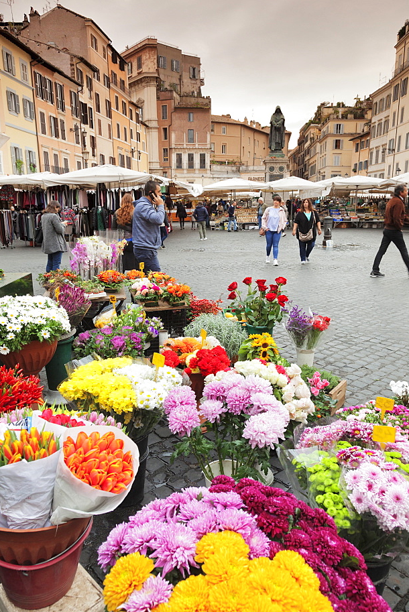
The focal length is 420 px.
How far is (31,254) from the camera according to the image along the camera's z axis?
14457 millimetres

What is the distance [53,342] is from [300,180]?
757 inches

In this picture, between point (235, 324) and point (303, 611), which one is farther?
point (235, 324)

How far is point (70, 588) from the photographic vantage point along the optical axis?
5.46 feet

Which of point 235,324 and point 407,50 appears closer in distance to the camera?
point 235,324

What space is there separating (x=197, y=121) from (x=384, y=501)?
58358 millimetres

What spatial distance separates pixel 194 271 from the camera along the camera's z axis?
10967 mm

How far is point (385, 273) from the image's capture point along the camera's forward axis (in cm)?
1033

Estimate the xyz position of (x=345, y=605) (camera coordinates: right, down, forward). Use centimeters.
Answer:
(38, 81, 114)

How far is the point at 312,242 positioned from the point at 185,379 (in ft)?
32.8

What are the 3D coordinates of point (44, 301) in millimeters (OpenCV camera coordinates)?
(-1303, -39, 3388)

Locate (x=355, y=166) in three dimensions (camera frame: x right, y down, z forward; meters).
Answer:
(18.95, -17.50, 52.38)

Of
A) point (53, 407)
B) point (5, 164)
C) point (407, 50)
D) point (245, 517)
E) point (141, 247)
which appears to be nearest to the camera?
point (245, 517)

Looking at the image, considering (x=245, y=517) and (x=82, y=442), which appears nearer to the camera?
(x=245, y=517)

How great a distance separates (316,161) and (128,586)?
2777 inches

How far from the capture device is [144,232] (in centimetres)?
595

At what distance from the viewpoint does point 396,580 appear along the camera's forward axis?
211cm

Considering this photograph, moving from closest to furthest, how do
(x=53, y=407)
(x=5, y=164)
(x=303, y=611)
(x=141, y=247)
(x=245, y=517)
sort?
1. (x=303, y=611)
2. (x=245, y=517)
3. (x=53, y=407)
4. (x=141, y=247)
5. (x=5, y=164)

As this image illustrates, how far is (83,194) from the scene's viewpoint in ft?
61.4

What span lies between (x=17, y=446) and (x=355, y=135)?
6397 centimetres

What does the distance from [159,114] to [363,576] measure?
194 feet

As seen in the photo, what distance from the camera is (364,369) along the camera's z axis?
4.55 m

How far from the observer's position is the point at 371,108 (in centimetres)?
5580
